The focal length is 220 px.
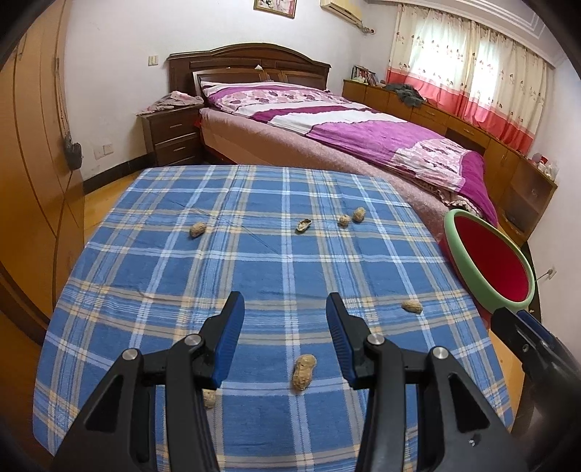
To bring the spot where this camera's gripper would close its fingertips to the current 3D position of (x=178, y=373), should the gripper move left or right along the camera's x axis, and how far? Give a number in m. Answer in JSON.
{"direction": "left", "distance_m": 0.035}

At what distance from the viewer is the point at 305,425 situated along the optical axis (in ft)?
0.435

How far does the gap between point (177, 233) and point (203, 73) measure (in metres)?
1.905

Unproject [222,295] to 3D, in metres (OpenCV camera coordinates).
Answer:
(-0.068, 0.057, 0.218)

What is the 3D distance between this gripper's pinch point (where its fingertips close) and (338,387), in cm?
10.7

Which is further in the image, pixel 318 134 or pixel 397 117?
pixel 397 117

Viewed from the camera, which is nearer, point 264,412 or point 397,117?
point 264,412

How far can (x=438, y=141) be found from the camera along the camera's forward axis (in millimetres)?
1296

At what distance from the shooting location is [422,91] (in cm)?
228.1

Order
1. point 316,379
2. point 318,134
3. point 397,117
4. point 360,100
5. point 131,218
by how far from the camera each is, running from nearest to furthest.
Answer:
point 316,379 < point 131,218 < point 318,134 < point 397,117 < point 360,100

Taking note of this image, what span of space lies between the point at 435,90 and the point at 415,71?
415 mm

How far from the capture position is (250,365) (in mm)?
169

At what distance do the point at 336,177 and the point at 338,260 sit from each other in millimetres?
242

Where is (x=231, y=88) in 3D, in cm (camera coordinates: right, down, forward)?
(-47.4, -125.8, 150.3)

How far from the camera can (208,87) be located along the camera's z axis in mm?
1447

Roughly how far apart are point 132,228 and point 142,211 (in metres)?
0.045

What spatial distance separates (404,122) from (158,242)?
2.235 m

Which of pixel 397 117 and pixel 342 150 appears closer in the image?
pixel 342 150

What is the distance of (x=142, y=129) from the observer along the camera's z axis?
4.619ft

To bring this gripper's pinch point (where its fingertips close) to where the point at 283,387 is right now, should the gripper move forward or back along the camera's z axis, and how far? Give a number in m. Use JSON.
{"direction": "forward", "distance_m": 0.027}

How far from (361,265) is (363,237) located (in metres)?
0.058

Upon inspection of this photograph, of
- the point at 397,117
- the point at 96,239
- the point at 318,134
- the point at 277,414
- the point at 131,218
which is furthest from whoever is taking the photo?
the point at 397,117

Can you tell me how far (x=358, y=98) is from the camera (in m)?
2.765

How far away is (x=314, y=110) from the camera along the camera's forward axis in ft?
4.600

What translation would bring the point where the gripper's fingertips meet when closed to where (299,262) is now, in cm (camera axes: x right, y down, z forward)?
(1.4, -0.8, 13.5)

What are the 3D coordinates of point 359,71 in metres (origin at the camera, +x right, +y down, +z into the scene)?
(1.139, -2.690, 2.684)

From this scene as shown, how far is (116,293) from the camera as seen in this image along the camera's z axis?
0.194 metres
